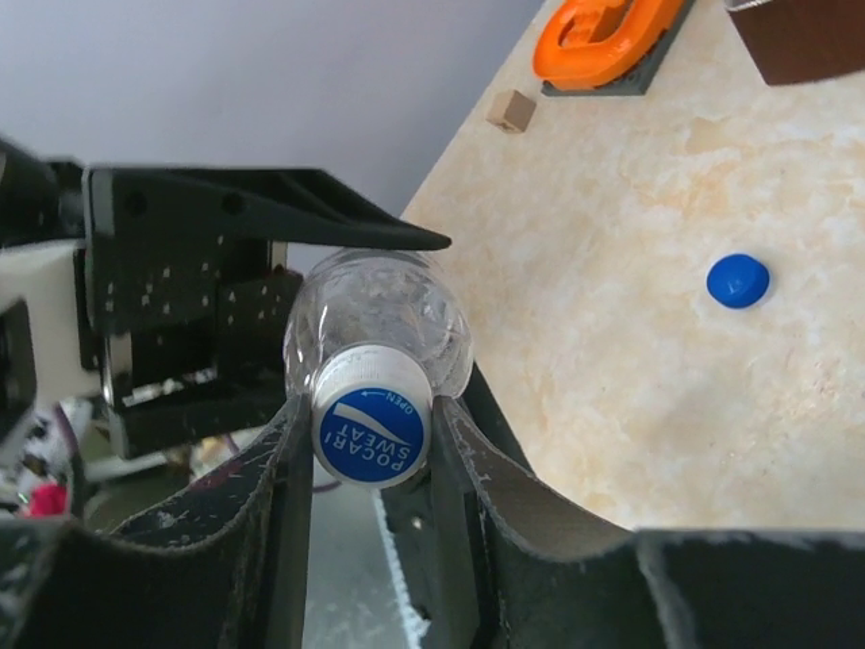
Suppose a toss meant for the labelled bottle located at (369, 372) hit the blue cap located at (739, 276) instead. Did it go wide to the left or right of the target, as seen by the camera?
right
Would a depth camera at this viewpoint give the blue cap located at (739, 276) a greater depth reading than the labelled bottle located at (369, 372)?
yes
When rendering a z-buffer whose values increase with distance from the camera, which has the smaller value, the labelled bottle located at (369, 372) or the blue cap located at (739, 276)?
the labelled bottle
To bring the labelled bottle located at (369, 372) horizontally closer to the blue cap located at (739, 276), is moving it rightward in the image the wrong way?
no
